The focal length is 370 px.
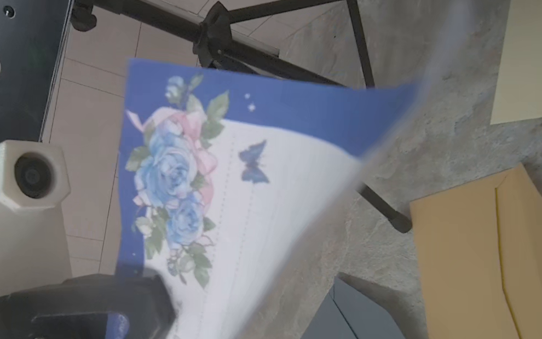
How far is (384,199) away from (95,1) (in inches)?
16.94

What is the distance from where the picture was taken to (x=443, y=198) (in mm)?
489

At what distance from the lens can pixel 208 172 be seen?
118 mm

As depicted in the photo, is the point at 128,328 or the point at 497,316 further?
the point at 497,316

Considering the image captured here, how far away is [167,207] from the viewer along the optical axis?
127 millimetres

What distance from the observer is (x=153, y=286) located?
0.12 metres

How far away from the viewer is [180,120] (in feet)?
0.40

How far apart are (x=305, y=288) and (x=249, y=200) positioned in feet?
1.83

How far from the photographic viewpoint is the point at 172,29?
0.41 metres

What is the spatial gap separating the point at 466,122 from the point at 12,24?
49.7 cm

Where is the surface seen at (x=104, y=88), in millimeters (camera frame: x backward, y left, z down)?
(-685, 328, -149)

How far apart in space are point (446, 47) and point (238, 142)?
19.42 inches

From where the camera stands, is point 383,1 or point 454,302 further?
point 383,1

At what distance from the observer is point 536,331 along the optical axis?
15.35 inches

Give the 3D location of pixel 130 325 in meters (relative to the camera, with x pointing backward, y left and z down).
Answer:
(-0.123, 0.051, 0.053)

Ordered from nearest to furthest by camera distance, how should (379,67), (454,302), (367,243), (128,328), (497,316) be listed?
(128,328), (497,316), (454,302), (367,243), (379,67)

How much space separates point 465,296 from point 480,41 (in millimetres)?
269

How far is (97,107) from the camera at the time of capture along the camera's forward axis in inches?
26.56

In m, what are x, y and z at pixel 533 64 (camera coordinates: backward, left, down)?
(-0.450, -0.253, -0.094)

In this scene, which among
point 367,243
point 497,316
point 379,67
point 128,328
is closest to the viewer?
point 128,328

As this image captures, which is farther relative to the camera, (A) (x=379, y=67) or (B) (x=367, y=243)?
(A) (x=379, y=67)

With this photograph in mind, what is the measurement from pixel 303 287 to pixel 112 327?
1.719 ft

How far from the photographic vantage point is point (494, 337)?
41.3 cm
